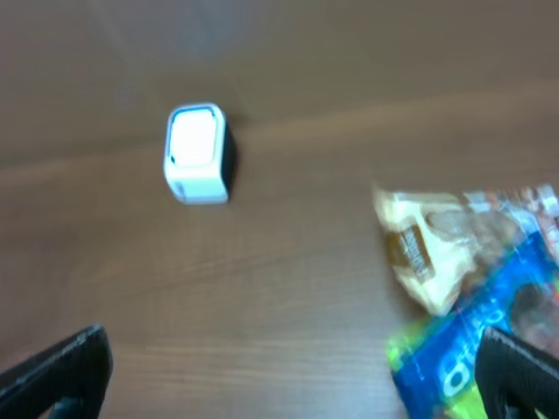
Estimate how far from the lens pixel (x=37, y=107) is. 26.6 in.
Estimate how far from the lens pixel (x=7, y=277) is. 24.4 in.
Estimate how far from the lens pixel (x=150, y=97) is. 25.3 in.
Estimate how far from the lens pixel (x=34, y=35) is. 22.2 in.
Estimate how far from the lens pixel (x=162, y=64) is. 23.2 in.
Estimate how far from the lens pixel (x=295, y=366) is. 16.7 in.
